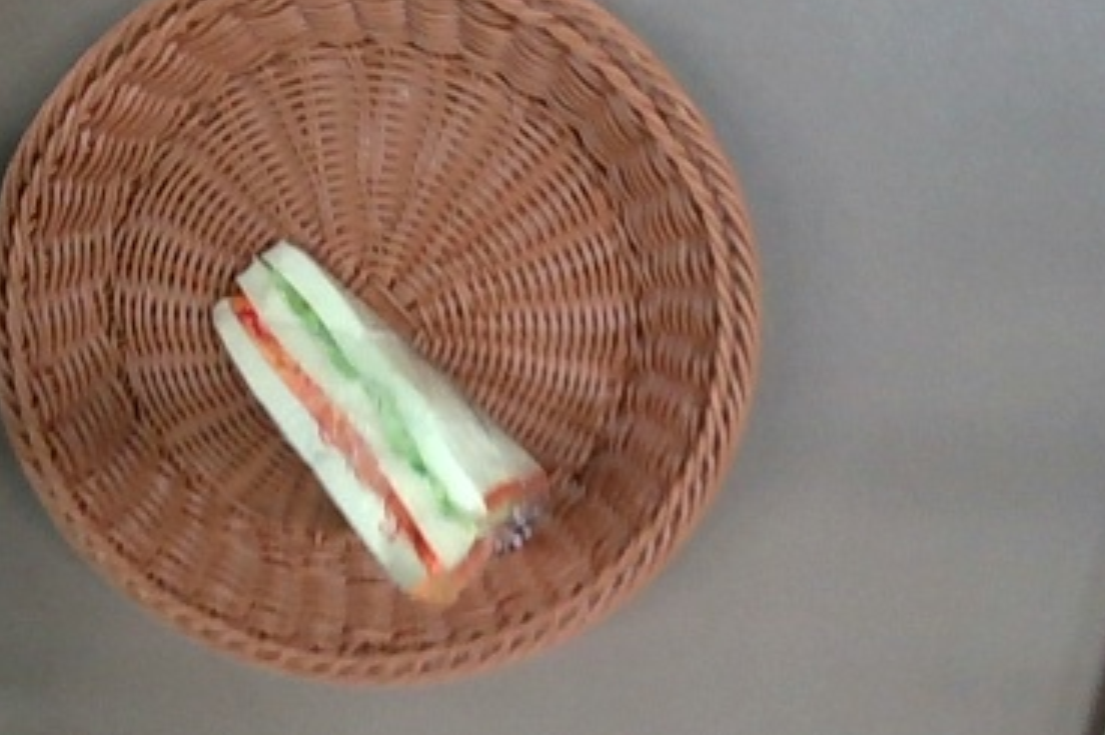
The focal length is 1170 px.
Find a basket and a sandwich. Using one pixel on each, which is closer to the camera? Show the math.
Basket: at (415, 109), depth ≈ 44.9 cm
Sandwich: at (433, 487), depth ≈ 39.7 cm
Comparison: 39.7 < 44.9
Answer: sandwich
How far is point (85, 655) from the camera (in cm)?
55.7
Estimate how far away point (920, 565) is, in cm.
52.2
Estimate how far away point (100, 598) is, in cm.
54.6
